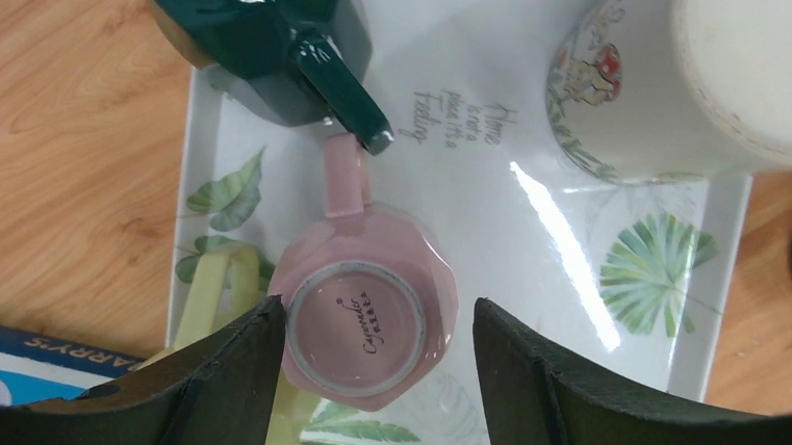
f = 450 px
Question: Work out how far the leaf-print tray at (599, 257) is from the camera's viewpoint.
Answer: 25.9 cm

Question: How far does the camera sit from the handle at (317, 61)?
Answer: 17.5 cm

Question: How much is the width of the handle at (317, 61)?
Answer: 1.5 cm

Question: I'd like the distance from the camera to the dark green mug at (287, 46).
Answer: 16.7 cm

